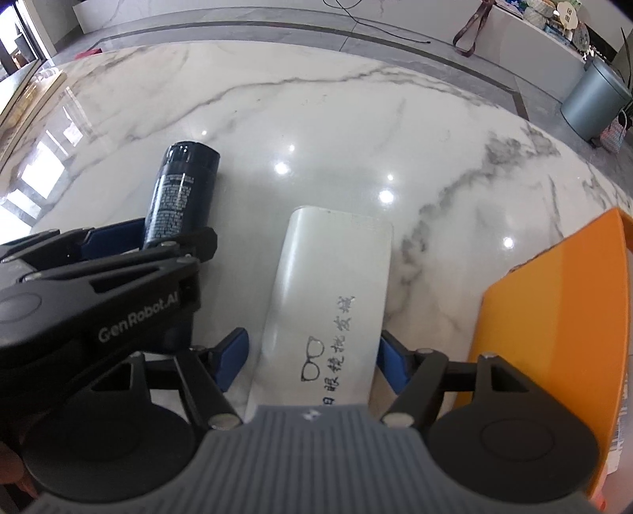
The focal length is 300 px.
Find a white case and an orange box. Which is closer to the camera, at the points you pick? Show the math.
White case: pixel (324, 320), depth ≈ 13.5 cm
Orange box: pixel (557, 316), depth ≈ 9.1 cm
Comparison: 9.1 < 13.5
Closer: orange box
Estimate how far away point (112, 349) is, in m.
0.064
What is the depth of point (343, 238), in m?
0.149
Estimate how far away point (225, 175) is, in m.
0.196
